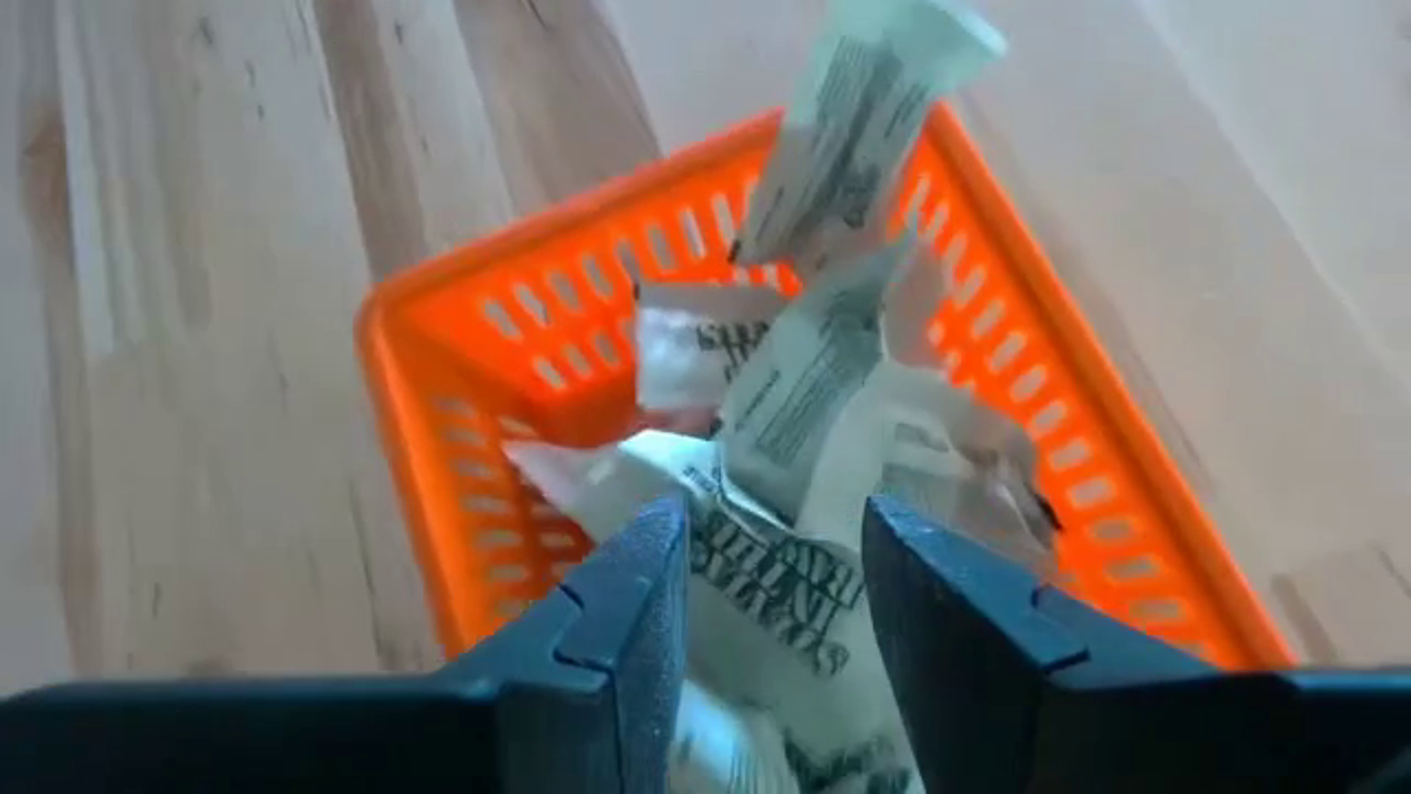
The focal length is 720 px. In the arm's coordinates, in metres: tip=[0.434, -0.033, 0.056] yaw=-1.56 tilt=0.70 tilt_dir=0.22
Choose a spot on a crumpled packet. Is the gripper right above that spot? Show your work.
Crumpled packet: at (770, 585)
Spot straight below the gripper: (791, 531)
Error right in the picture ≈ -0.004 m
Error up in the picture ≈ -0.008 m
Picture right, in the arm's axes = (cos(yaw), sin(yaw)) = (cos(-1.56), sin(-1.56)) = (0.011, -1.000)
Picture up, in the arm's axes = (-sin(yaw), cos(yaw)) = (1.000, 0.011)
Move = error right × picture right + error up × picture up = -0.004 × (0.011, -1.000) + (-0.008) × (1.000, 0.011) = (-0.008, 0.004) m
New position = tip + move = (0.434, -0.033) + (-0.008, 0.004) = (0.426, -0.029) m
Length of the move = √((-0.008)² + 0.004²) = 0.009 m
Lined up (within 0.02 m)? 0.009 < 0.02, so yes
